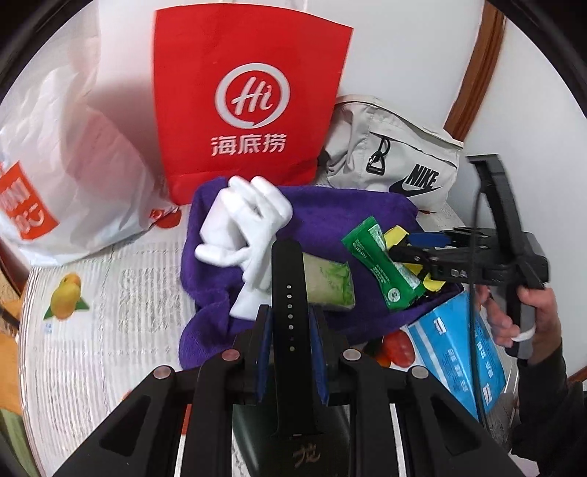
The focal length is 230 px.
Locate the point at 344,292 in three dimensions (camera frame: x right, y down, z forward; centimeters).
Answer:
(5.4, 3.7, 21.5)

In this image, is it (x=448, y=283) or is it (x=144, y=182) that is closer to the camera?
(x=144, y=182)

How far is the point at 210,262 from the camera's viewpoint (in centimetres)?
20.4

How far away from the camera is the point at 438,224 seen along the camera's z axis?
0.41 meters

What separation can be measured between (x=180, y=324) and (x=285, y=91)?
0.915ft

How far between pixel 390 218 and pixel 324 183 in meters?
0.13

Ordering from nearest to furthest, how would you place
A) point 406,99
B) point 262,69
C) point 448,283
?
point 262,69, point 448,283, point 406,99

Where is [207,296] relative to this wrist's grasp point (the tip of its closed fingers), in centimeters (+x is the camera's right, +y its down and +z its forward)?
(-7.2, 0.2, 5.6)

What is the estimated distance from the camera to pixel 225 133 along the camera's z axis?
9.19 inches

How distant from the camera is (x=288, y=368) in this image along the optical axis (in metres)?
0.10

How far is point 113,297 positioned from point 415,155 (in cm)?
48.1

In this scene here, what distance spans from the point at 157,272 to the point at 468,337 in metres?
0.36

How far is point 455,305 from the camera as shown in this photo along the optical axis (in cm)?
20.2

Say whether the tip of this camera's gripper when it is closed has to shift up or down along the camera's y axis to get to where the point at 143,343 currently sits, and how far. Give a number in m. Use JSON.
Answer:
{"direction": "down", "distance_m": 0.052}

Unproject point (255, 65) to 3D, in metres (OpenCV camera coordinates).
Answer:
(-0.036, -0.201, 0.174)

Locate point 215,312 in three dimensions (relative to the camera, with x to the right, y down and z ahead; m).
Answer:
(-0.064, 0.049, 0.183)

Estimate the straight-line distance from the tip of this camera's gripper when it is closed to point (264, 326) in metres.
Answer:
0.03

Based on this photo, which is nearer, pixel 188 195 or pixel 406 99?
pixel 188 195

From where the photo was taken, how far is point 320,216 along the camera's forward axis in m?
0.33

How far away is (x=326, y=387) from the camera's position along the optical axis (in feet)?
0.22

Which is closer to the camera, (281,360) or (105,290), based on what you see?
(281,360)

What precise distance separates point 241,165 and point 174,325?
0.696 feet

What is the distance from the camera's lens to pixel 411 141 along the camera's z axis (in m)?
0.30

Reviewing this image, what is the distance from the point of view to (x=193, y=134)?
0.719ft

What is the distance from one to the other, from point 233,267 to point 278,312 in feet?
0.43

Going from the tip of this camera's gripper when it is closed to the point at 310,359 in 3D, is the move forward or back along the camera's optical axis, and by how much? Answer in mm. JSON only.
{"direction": "back", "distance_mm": 25}

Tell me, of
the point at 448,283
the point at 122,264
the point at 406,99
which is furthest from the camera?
the point at 406,99
